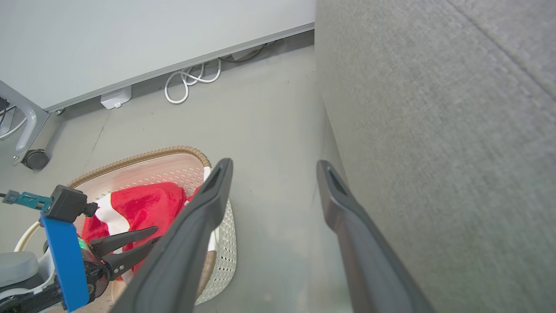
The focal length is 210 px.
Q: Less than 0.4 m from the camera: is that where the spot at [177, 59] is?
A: No
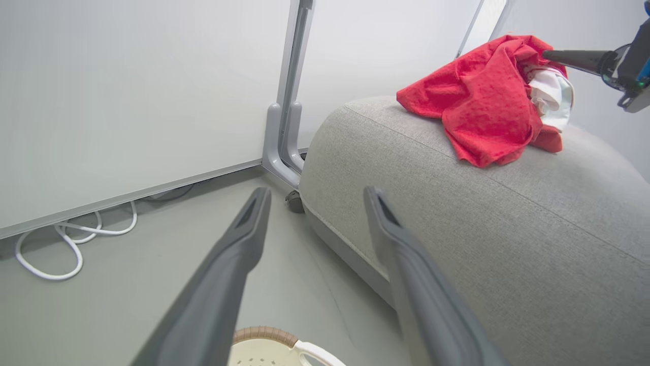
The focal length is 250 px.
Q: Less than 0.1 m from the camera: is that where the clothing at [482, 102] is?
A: No
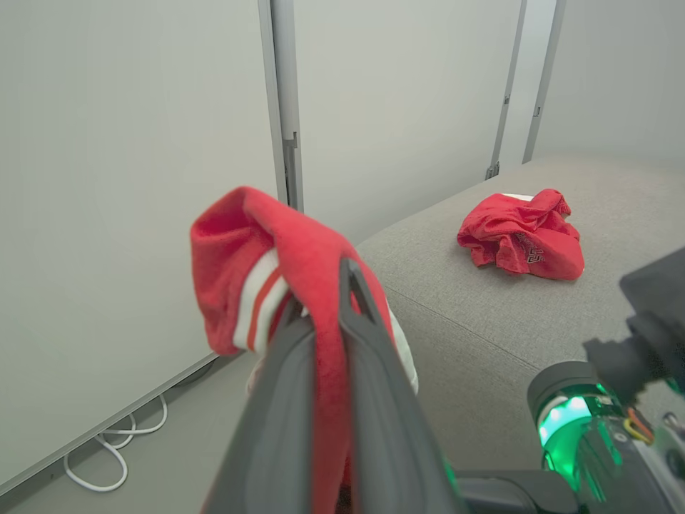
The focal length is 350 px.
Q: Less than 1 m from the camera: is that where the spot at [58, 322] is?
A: Yes
